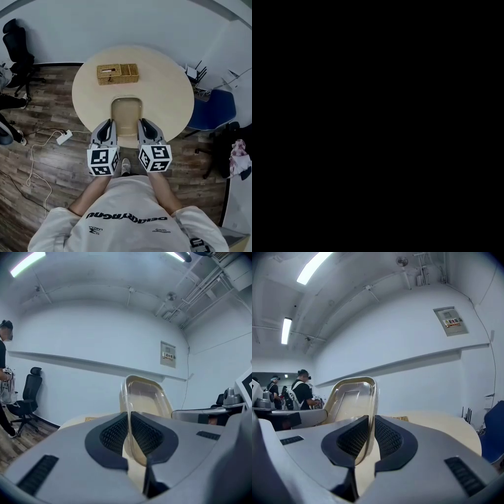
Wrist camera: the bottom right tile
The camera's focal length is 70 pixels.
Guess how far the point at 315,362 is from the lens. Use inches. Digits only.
112.5

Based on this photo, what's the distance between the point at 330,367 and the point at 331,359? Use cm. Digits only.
27.7

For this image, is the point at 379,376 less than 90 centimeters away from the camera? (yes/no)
No

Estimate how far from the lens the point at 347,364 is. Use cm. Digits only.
174.2

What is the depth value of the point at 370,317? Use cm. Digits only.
140.6

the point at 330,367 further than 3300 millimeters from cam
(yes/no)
No

